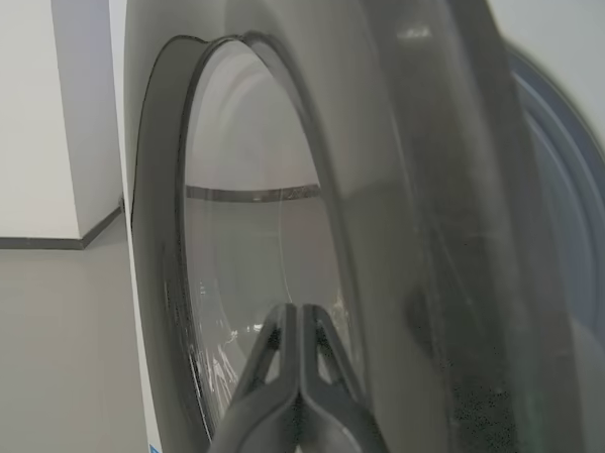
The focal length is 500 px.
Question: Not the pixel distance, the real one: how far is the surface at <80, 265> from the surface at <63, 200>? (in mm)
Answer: 218 millimetres

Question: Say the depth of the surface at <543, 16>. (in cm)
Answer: 23.6 centimetres

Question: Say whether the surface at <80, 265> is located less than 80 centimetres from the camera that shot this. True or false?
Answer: False

